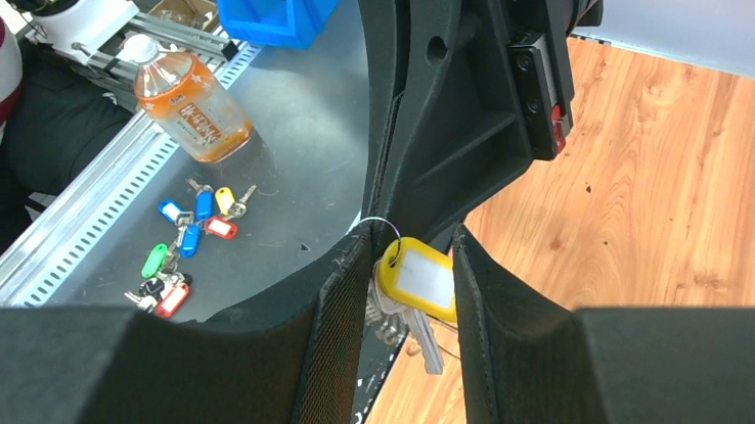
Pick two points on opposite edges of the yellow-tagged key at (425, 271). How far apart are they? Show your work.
Real span ~ 2.1 cm
Opposite edges: (411, 307), (435, 249)
Span in the image = sqrt((435 - 411)**2 + (307 - 249)**2) = 63 px
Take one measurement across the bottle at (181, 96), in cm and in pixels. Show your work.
Real span ~ 9.4 cm
Opposite edges: (156, 121), (208, 70)
Span in the image = sqrt((208 - 156)**2 + (121 - 70)**2) = 73 px
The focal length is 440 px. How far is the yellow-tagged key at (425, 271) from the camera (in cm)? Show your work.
Depth = focal length * real span / span in the image = 440 * 2.1 / 63 = 14.7 cm
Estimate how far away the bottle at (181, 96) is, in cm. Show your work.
Depth = focal length * real span / span in the image = 440 * 9.4 / 73 = 56.7 cm
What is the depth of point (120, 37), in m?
0.838
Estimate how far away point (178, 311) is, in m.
0.554
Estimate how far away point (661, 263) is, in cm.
50.7
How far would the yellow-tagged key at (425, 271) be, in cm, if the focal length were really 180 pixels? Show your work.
Depth = focal length * real span / span in the image = 180 * 2.1 / 63 = 6.0 cm
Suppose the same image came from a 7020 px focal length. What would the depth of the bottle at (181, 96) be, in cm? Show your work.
Depth = focal length * real span / span in the image = 7020 * 9.4 / 73 = 903.9 cm
